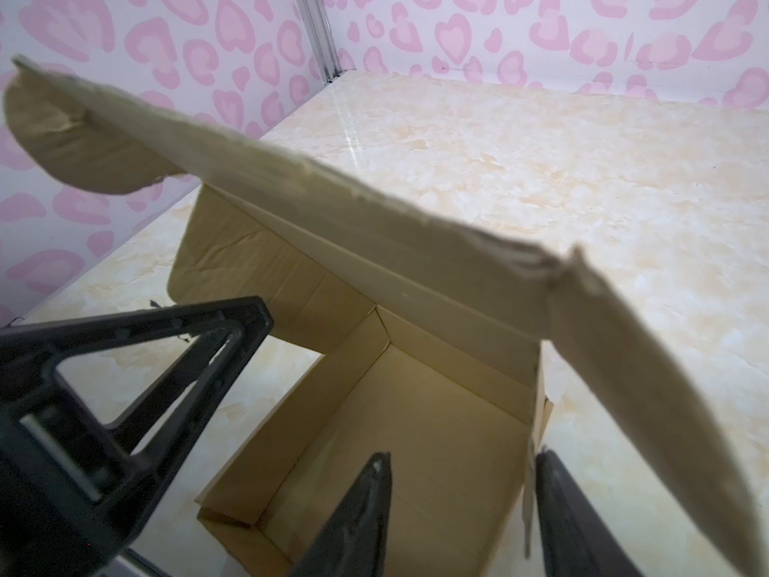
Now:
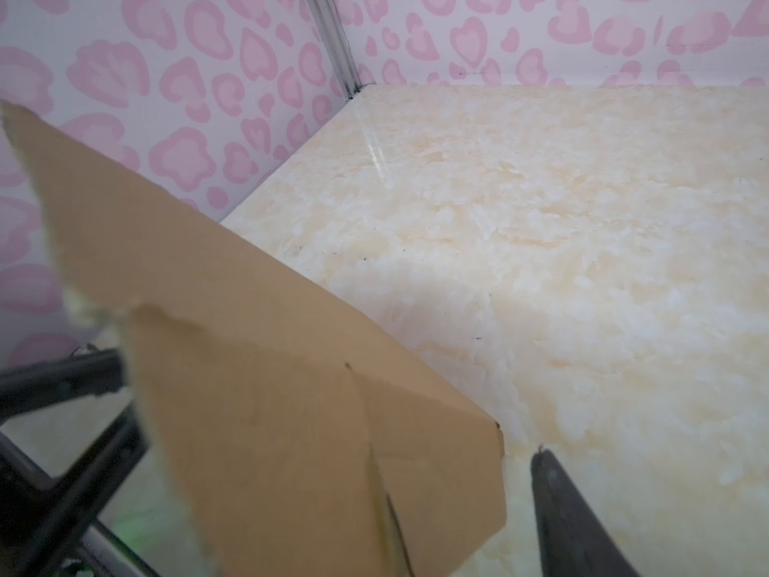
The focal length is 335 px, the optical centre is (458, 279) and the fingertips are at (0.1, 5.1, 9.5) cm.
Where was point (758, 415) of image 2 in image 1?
[710, 382]
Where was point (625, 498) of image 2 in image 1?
[597, 454]
